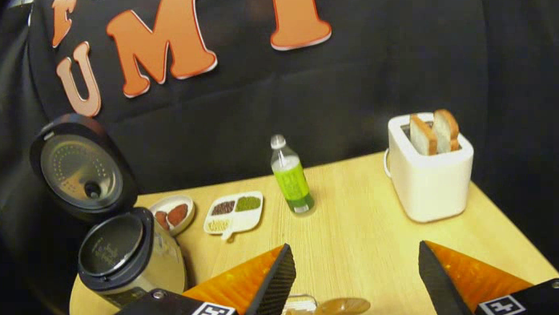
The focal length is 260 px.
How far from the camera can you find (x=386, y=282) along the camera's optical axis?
1.140 feet

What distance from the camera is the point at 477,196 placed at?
0.412 meters

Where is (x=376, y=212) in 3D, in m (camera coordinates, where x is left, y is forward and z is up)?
(-0.202, 0.508, -0.139)

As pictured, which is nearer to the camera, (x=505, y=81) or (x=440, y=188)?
(x=440, y=188)

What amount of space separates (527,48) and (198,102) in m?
0.960

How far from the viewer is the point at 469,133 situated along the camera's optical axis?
68.1cm

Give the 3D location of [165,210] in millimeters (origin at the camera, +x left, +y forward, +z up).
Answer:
(388, 773, -198)

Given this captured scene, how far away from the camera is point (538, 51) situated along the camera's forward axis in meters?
0.326

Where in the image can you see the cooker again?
[128, 258]

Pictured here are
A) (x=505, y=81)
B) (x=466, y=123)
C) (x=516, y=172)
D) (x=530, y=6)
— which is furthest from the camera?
(x=466, y=123)

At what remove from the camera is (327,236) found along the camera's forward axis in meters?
0.498

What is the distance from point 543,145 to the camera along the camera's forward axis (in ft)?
1.339

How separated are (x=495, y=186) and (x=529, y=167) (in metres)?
0.191

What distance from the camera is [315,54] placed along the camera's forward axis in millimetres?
631

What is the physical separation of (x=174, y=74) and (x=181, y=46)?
0.098 metres

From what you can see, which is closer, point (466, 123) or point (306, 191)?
point (306, 191)

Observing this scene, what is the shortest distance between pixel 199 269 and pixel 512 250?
0.621m

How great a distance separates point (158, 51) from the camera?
665 mm
